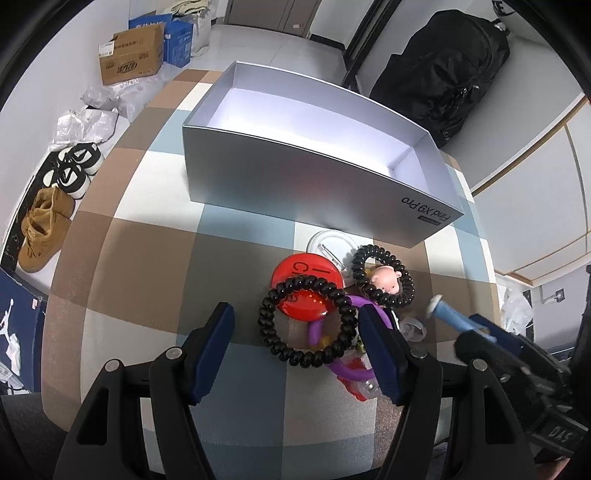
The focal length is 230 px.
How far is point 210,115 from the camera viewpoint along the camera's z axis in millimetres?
120

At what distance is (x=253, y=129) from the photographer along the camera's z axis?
0.587 feet

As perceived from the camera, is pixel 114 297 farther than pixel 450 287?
No

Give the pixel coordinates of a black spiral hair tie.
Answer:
[308, 321]

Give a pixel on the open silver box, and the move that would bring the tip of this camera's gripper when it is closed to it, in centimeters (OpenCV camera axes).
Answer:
(280,177), offset (-0.7, -7.5, -1.4)

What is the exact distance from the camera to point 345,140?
191 mm

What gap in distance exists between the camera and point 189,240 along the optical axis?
129mm

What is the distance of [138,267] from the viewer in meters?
0.113

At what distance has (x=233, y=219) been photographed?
14.4 centimetres

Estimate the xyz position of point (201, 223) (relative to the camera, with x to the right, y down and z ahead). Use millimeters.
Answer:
(-59, -18, 136)

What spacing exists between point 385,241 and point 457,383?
130mm

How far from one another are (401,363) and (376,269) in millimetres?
80

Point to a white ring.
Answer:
[332, 239]

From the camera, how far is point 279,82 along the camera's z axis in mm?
142

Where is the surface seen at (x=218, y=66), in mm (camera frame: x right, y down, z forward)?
(-424, -1033, 899)

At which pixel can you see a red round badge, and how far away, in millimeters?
(300, 266), 137 millimeters

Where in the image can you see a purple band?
(332,332)

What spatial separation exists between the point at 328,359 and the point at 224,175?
11.2cm

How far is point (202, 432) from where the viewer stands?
88 millimetres

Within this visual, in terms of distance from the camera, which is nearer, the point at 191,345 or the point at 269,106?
the point at 191,345

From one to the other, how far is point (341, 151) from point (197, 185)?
0.139 metres
